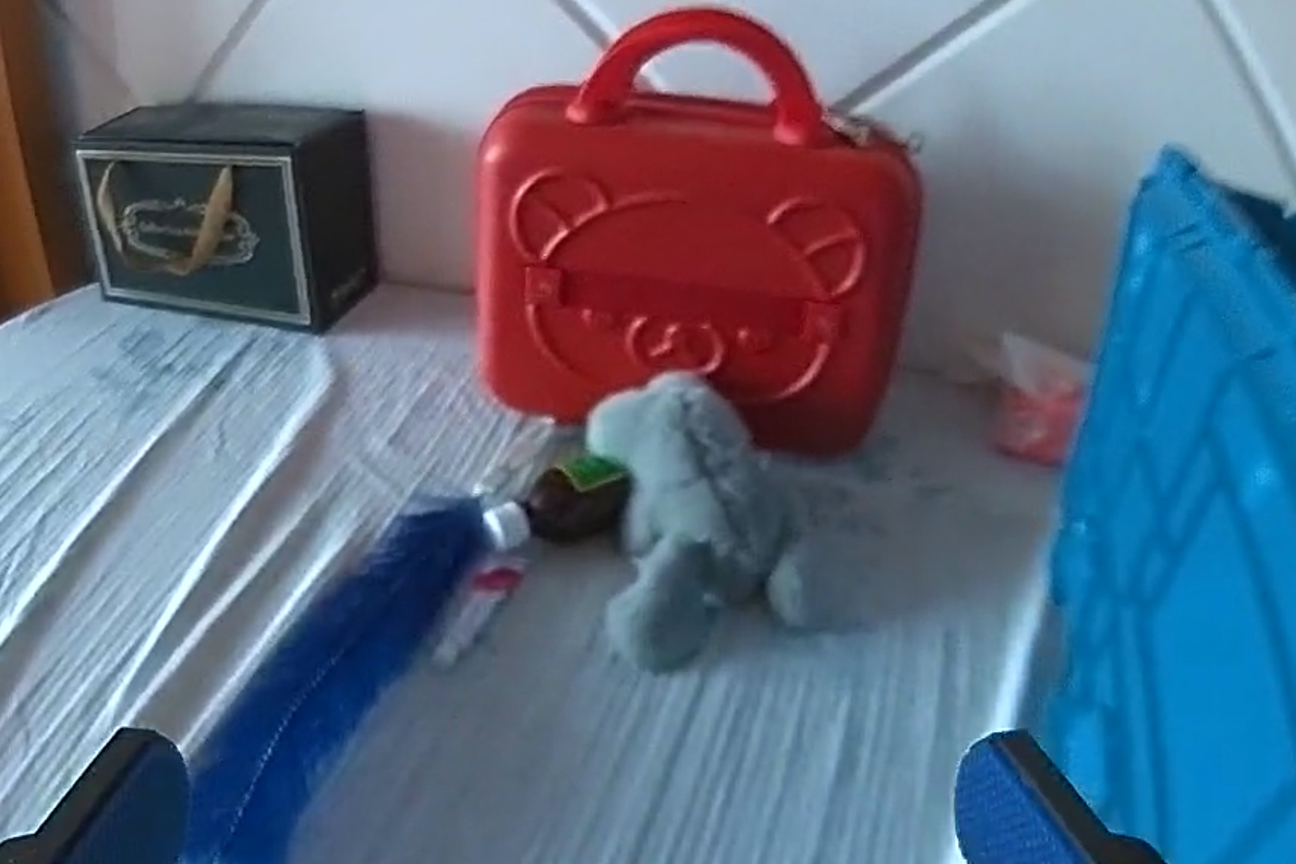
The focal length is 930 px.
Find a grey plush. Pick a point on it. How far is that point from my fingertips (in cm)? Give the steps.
Where the fingertips would meet: pixel (579, 721), depth ≈ 12.9 cm
Grey plush: pixel (713, 527), depth ≈ 50.1 cm
Ahead = object depth - fingertip depth = 50.1 - 12.9 = 37.2 cm
Right of the fingertips ≈ 7.6 cm
Down from the fingertips ≈ -0.3 cm
Distance = √(ahead² + right² + down²) = √(37.2² + 7.6² + (-0.3)²) = 38.0 cm
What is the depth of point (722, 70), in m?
0.633
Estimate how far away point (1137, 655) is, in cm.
26.9
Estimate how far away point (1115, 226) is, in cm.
61.8
